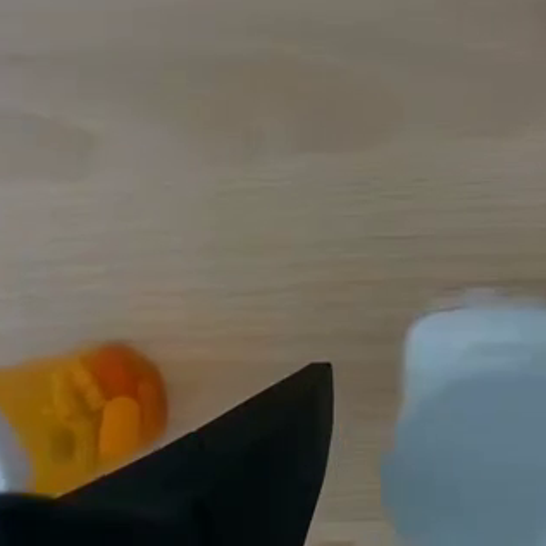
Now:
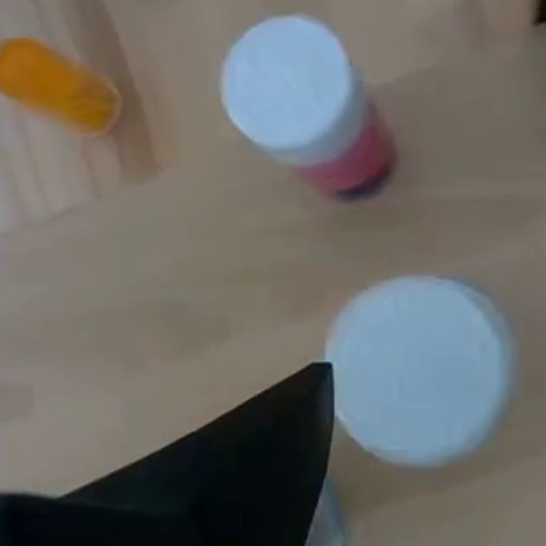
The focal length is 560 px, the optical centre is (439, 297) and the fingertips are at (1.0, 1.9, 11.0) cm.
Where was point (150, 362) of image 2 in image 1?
[258, 150]
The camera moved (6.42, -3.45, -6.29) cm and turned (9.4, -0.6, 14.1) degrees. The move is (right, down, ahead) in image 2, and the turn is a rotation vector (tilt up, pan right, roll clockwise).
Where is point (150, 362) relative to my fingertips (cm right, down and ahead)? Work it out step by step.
Match in image 1: (258, 150)
Lens distortion: small
With the camera's turn undone = (258, 150) rotated by (-9.4, 0.6, -14.1) degrees = (250, 290)
Parallax in x = 250 - 150 = 100 px
Pixels from centre = 250 - 439 = -189 px
Depth = (focal length * move right - pixels from centre * move ahead) / parallax = (560 * 6.42 - (-189) * (-6.29)) / 100 = (3595.2 - 1188.81) / 100 = 2406.39 / 100 = 24.1 cm
Right of the camera = (x - centre x) * depth / focal length = (150 - 439) * 24.1 / 560 = -12.4 cm
Down from the camera = (y - centre y) * depth / focal length = (362 - 297) * 24.1 / 560 = 2.8 cm
From the fingertips = (right, down, depth) - fingertips = (-12.4, 2.8, 24.1) - (1.0, 1.9, 11.0) = (-13.4, 0.9, 13.1) cm
If I closed now, would that point be between the fingertips? no
